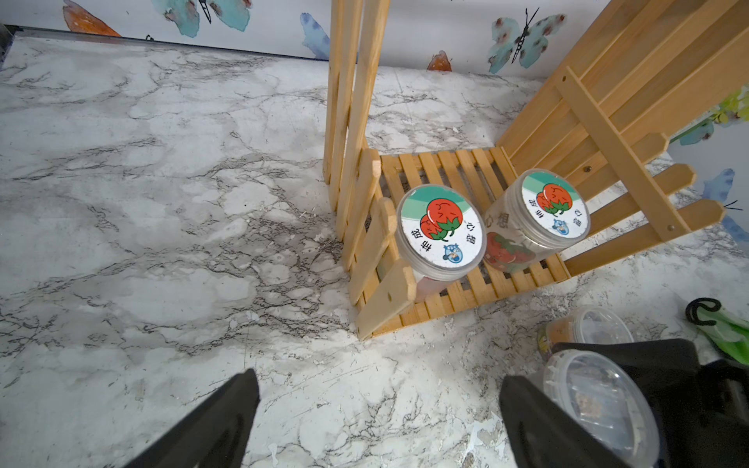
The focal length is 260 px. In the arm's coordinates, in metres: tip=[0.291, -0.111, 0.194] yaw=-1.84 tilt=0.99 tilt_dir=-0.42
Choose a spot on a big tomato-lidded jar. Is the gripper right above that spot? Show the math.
Big tomato-lidded jar: pixel (536, 220)
Where the gripper would land: (335, 390)
Offset right in the image ≈ 0.171 m
Offset up in the image ≈ 0.133 m
Image right, in the arm's axes = (cos(yaw), sin(yaw)) = (cos(-1.84), sin(-1.84)) = (-0.266, -0.964)
Image up, in the arm's axes = (-sin(yaw), cos(yaw)) = (0.964, -0.266)
Move = offset right × image right + offset up × image up = 0.171 × (-0.266, -0.964) + 0.133 × (0.964, -0.266) = (0.083, -0.200) m
Goal = tip + move = (0.291, -0.111) + (0.083, -0.200) = (0.374, -0.311) m
Distance to move = √(0.083² + (-0.200)²) = 0.217 m
Lined up (within 0.02 m)? 0.217 ≥ 0.02, so no
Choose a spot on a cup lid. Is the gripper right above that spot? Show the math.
Cup lid: pixel (441, 225)
Where the gripper would land: (335, 390)
Offset right in the image ≈ 0.072 m
Offset up in the image ≈ 0.115 m
Image right, in the arm's axes = (cos(yaw), sin(yaw)) = (cos(-1.84), sin(-1.84)) = (-0.266, -0.964)
Image up, in the arm's axes = (-sin(yaw), cos(yaw)) = (0.964, -0.266)
Move = offset right × image right + offset up × image up = 0.072 × (-0.266, -0.964) + 0.115 × (0.964, -0.266) = (0.092, -0.100) m
Goal = tip + move = (0.291, -0.111) + (0.092, -0.100) = (0.383, -0.211) m
Distance to move = √(0.092² + (-0.100)²) = 0.136 m
Lined up (within 0.02 m)? 0.136 ≥ 0.02, so no
